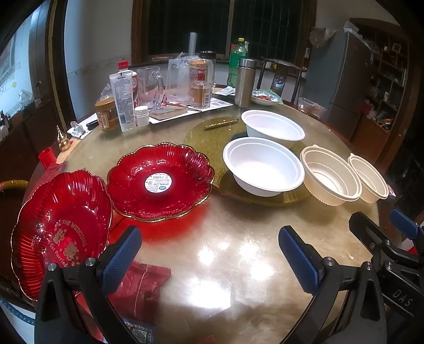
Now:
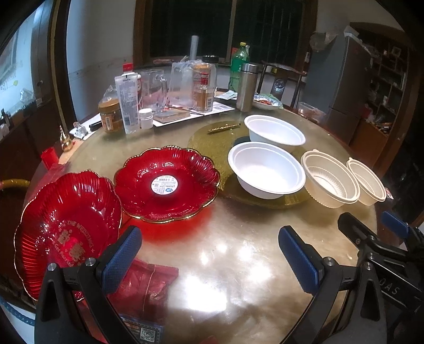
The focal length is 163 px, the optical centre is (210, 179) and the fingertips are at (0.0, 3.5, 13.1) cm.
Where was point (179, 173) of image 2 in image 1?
[174, 171]
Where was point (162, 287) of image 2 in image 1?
[153, 288]
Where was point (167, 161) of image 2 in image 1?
[161, 158]
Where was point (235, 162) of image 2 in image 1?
[230, 159]
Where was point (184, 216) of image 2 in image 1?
[177, 215]
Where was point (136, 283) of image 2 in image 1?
[128, 283]
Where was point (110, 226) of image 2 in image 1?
[102, 225]
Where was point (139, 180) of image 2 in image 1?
[133, 178]
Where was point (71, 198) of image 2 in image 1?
[66, 198]
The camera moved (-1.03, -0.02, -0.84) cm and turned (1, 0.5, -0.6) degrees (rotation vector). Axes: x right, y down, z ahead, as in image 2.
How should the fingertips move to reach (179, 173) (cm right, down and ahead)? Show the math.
Match in image 1: (174, 171)
Lens distortion: small
With the camera's turn undone = (174, 171) rotated by (-1, -0.5, 0.6) degrees = (173, 173)
Shift in x = 173 - 179 = -6 px, too small to triangulate
Depth by eye ≈ 27.0 cm
Right of the camera = (x - centre x) × depth / focal length = (179 - 210) × 27.0 / 163 = -5.1 cm
Down from the camera = (y - centre y) × depth / focal length = (173 - 179) × 27.0 / 163 = -1.0 cm
Offset = (right, down, depth) - fingertips = (-5.1, -1.0, 27.0) - (0.0, 3.5, 13.1) = (-5.1, -4.5, 13.9) cm
Would closing now pinch that exact spot? no
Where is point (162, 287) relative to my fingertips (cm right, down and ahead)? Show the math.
Match in image 1: (153, 288)
Lens distortion: too large to triangulate
Depth by eye ≈ 15.0 cm
Right of the camera ≈ -5.5 cm
Down from the camera ≈ 12.4 cm
Offset = (right, down, depth) - fingertips = (-5.5, 12.4, 15.0) - (0.0, 3.5, 13.1) = (-5.5, 8.9, 1.9) cm
Would closing now pinch that exact spot? no
